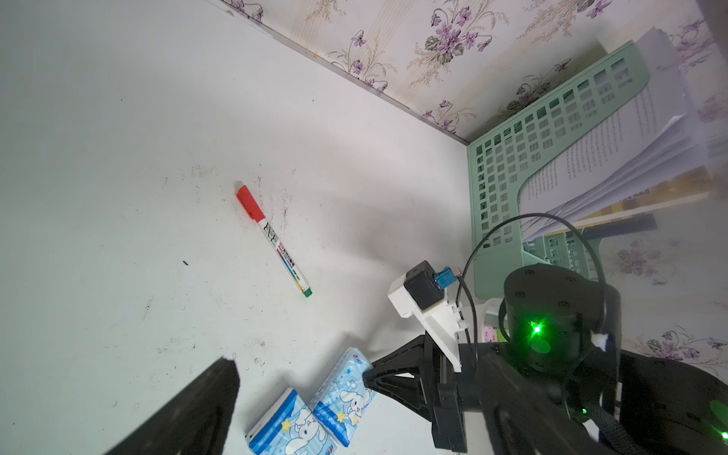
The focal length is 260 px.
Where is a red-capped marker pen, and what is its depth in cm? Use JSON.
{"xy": [246, 200], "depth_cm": 29.5}
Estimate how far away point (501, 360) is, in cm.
8.9
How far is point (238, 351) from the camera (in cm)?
25.9
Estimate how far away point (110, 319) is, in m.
0.219
